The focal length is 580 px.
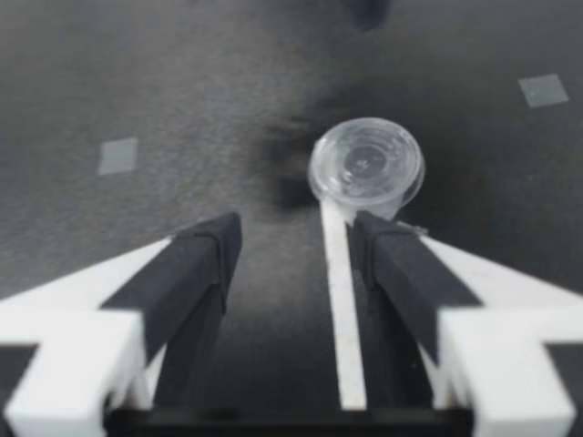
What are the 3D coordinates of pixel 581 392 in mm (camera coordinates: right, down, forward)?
(28, 16, 56)

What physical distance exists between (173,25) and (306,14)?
79mm

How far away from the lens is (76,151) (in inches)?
11.79

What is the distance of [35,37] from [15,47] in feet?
0.045

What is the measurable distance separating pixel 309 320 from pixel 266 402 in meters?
0.037

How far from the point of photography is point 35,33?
0.359 meters

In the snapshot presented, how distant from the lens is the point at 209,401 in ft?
0.720

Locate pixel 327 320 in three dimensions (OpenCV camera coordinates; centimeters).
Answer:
(1.5, 3.8, 23.1)

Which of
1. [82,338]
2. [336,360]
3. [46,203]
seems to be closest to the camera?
[82,338]

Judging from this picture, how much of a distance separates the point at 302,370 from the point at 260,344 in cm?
2.0

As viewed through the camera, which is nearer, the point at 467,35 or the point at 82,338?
the point at 82,338

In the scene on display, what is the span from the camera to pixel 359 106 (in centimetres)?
28.9

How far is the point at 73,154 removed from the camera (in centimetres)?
29.9

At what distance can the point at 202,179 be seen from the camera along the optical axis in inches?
10.97

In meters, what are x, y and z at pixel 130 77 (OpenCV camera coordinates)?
(-0.088, -0.083, 0.323)

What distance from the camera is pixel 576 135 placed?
0.263m

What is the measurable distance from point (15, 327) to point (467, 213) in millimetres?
212

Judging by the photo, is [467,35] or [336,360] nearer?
[336,360]

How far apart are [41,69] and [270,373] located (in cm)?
23.3

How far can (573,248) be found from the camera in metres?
0.233

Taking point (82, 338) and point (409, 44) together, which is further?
point (409, 44)

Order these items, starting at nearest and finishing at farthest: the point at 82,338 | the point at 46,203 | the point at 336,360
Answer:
the point at 82,338, the point at 336,360, the point at 46,203

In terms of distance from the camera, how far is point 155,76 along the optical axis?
1.054 ft
